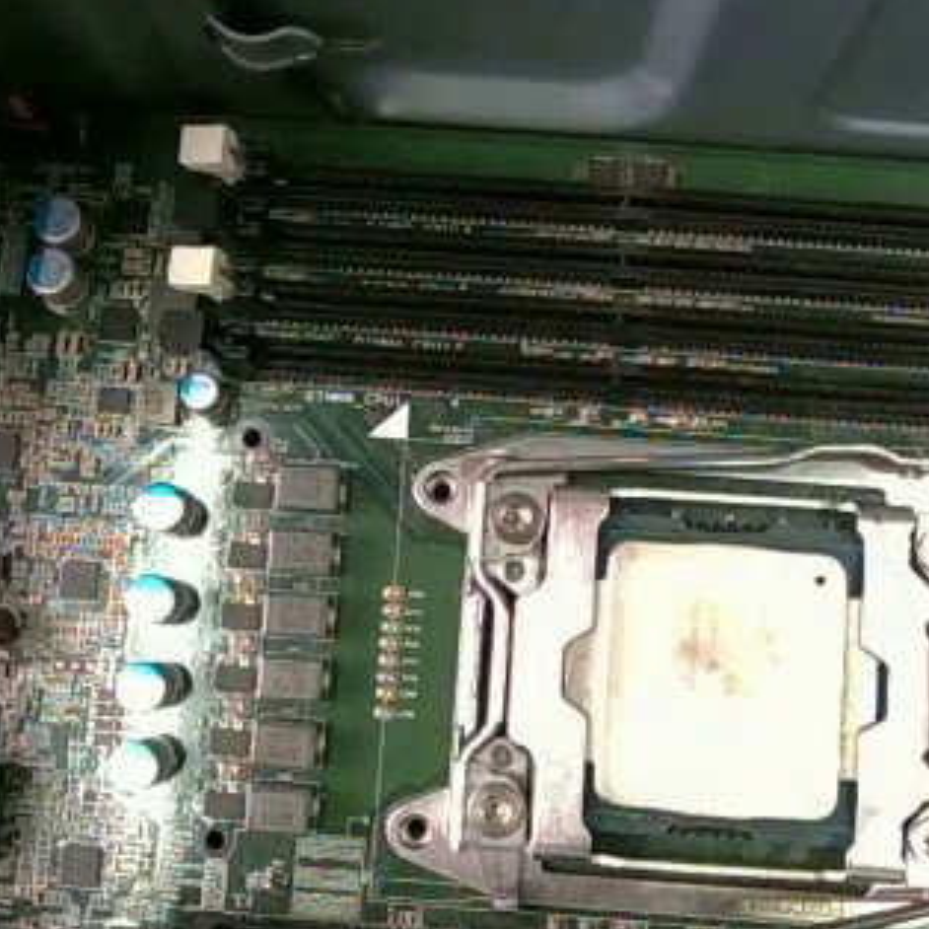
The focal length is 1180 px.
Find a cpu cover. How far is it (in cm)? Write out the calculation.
Location: (519, 667)
Opposite edges: (705, 917), (717, 447)
Size in pixels = sqrt((717 - 705)^2 + (917 - 447)^2) = 470 px
Actual size: about 7.6 cm
Distance from the camera = focal length * actual size / size in pixels = 1180 * 7.6 / 470 = 19.1 cm
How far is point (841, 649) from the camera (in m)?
0.184
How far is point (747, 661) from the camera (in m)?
0.184
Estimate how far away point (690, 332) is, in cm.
19.7
